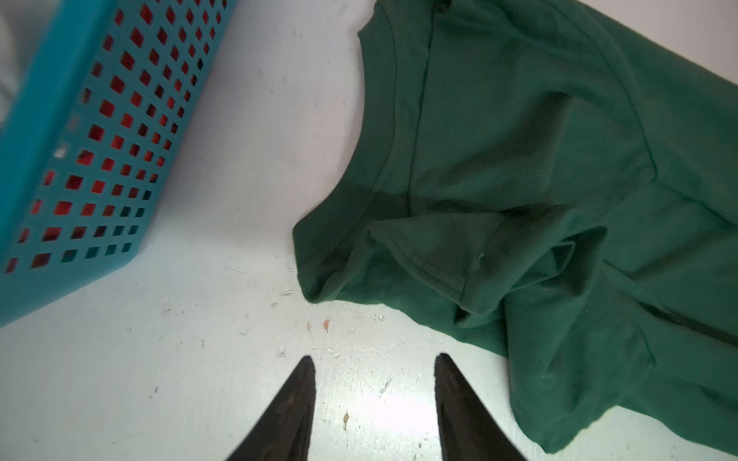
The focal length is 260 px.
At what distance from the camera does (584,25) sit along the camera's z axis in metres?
0.188

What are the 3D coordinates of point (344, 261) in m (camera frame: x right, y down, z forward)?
(-0.018, 0.022, 0.178)

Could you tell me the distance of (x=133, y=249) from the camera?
0.539 feet

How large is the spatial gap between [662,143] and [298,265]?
287 mm

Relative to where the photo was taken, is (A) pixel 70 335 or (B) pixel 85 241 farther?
(A) pixel 70 335

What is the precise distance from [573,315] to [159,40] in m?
0.257

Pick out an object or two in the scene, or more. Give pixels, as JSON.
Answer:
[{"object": "teal plastic basket", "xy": [48, 119]}]

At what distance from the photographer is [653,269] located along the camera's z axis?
198 mm

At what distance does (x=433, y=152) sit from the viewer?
19.0 cm

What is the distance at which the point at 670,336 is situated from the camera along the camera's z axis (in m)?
0.181

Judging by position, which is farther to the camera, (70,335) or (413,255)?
(70,335)

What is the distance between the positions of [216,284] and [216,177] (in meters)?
0.070

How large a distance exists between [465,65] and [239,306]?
0.230 m

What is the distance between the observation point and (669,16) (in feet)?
0.729

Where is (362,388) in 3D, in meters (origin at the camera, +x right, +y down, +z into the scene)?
(-0.006, 0.108, 0.184)

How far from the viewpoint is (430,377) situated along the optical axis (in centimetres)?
18.8

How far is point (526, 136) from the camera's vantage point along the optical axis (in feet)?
0.618
